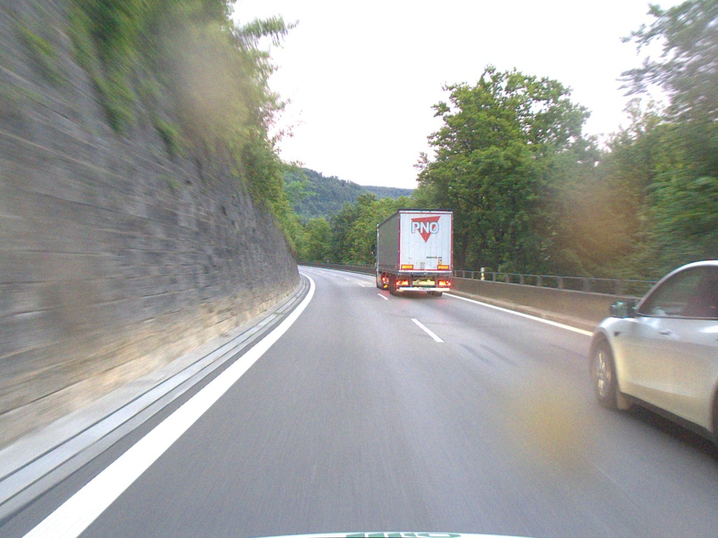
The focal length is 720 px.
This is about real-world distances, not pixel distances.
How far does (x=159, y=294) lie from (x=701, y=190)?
66.1 ft

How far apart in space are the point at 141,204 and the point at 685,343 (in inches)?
313

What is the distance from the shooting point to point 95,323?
8.13 m

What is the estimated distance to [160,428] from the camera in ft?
22.0

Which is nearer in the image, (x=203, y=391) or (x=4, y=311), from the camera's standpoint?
(x=4, y=311)

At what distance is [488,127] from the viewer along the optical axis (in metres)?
56.5

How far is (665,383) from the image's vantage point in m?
6.65

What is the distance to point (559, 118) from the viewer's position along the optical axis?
6048 cm

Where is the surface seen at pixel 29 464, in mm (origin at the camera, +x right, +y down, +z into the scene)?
(-2441, 1383, 5396)

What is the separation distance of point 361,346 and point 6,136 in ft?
25.9

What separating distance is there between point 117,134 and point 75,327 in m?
4.02

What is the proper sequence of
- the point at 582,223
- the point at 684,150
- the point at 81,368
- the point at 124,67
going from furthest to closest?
the point at 582,223
the point at 684,150
the point at 124,67
the point at 81,368

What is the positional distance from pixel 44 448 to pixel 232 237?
1379cm

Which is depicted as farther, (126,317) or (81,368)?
(126,317)

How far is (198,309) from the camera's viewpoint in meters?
13.2

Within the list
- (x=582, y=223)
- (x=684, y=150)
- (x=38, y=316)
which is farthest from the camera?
(x=582, y=223)

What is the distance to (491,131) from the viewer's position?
66.1 m

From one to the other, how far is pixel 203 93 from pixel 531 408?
11.8m

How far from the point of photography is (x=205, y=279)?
14574 millimetres

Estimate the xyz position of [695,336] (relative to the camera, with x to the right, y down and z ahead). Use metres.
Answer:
(2.85, 0.55, 6.11)

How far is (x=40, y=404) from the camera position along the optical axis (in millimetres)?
6357

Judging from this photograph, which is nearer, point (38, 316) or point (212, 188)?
point (38, 316)

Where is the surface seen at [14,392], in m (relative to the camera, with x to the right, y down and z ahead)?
(-2.85, 0.97, 6.02)
